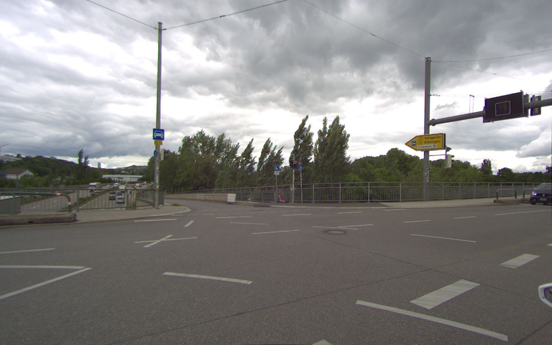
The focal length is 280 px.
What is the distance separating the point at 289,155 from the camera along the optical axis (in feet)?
81.6

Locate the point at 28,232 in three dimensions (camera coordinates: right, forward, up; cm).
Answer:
(-708, 802, -158)

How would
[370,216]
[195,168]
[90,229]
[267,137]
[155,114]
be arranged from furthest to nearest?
1. [195,168]
2. [267,137]
3. [155,114]
4. [370,216]
5. [90,229]

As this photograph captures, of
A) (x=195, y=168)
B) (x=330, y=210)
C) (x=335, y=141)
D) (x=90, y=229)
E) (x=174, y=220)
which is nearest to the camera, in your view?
(x=90, y=229)

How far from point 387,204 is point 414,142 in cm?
743

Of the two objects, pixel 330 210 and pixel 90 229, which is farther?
pixel 330 210

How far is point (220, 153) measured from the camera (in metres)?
75.8

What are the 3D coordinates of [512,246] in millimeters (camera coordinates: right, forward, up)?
(5501, 6641, -1613)

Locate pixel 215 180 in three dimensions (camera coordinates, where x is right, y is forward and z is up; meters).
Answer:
(-10.07, 45.53, -1.00)

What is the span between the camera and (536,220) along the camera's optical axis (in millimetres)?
10700

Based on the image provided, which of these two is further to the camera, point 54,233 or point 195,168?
point 195,168

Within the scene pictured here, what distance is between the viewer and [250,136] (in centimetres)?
3594

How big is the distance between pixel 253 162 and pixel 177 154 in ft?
144

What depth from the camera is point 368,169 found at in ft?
98.4

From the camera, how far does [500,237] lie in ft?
25.1

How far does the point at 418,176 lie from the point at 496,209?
39.9 feet

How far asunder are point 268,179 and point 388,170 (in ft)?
43.2

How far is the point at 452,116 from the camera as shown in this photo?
19.2 m

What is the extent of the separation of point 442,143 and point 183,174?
42.1m

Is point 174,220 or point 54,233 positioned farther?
point 174,220

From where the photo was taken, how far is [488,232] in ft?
27.3

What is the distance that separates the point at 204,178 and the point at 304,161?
2868cm

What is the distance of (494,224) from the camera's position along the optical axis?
9597mm
